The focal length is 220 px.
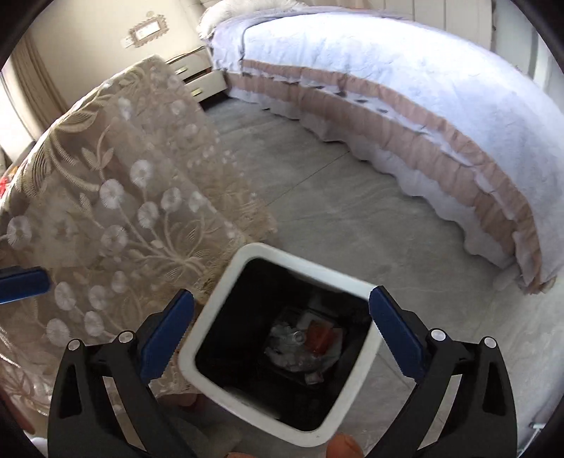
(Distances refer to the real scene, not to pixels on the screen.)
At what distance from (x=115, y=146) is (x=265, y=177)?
0.65 m

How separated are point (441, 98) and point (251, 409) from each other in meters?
0.61

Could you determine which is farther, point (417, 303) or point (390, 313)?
point (417, 303)

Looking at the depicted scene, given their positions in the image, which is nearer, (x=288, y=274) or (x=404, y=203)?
(x=288, y=274)

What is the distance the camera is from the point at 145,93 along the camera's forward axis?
0.540 feet

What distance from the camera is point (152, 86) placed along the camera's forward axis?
0.18 meters

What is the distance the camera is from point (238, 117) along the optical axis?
3.497ft

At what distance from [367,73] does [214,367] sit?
0.70m

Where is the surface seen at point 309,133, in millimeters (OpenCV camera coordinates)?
(117, -417, 855)

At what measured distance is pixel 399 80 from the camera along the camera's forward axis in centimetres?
35.5

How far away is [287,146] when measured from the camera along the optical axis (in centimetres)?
83.7

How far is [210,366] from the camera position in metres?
0.25

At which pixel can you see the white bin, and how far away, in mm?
[211, 338], 244 mm

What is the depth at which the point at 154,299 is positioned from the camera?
201 millimetres

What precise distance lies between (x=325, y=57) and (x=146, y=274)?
0.69 metres

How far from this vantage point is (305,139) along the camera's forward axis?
83.8cm

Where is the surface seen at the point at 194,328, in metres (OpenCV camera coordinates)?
(-0.107, 0.120, 0.233)

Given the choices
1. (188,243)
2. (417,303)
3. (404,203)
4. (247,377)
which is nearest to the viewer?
(188,243)
